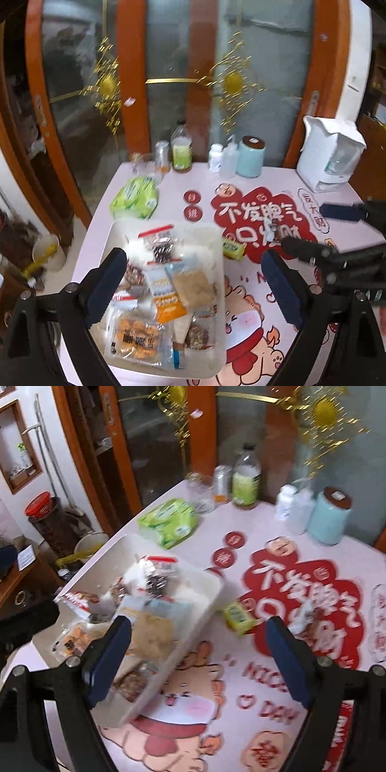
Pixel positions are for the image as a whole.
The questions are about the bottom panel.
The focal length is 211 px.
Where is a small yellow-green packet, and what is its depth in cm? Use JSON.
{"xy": [239, 616], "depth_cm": 38.4}
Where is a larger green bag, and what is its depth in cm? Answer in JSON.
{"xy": [170, 521], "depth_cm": 52.5}
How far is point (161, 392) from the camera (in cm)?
54.2
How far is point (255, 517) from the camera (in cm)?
58.4
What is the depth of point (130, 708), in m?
0.227
